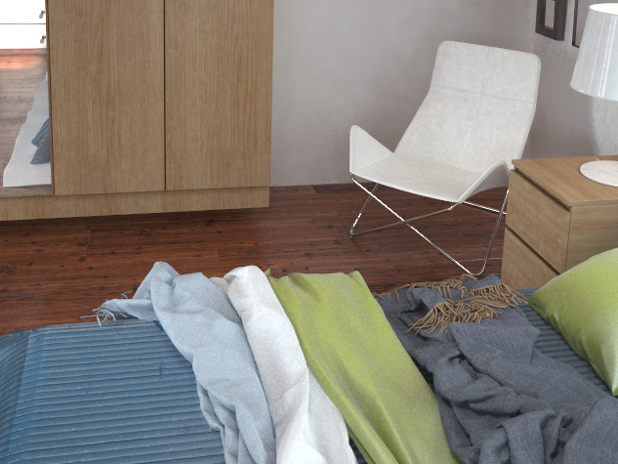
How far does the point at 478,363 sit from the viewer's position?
2.03 m

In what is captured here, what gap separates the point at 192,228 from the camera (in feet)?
12.4

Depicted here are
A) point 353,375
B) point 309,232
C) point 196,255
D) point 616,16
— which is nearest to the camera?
point 353,375

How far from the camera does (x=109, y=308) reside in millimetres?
2479

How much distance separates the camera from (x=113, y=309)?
2481 millimetres

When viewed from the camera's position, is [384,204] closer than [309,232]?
Yes

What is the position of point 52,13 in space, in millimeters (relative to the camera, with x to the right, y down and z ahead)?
(-987, -829, 3183)

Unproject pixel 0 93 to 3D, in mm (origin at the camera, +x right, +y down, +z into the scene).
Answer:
(-1198, -533, 3279)

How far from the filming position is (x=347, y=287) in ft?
8.11

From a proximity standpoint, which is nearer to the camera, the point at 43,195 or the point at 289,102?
the point at 43,195

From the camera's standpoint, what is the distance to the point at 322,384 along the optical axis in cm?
205

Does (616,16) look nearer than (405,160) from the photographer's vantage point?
Yes

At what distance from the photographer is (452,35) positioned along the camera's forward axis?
4.18 metres

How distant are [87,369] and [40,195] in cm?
147

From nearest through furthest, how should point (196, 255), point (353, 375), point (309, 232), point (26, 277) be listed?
point (353, 375), point (26, 277), point (196, 255), point (309, 232)

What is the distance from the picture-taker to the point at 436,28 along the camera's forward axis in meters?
4.14

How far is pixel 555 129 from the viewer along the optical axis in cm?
409

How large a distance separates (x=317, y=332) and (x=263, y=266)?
124 centimetres

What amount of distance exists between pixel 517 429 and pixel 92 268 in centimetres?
213

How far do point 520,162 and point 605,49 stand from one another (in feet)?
1.81

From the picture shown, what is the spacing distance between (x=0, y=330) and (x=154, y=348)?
910 mm

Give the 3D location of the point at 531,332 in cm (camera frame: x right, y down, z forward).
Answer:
(56, 24, 221)

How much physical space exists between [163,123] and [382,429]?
190 centimetres
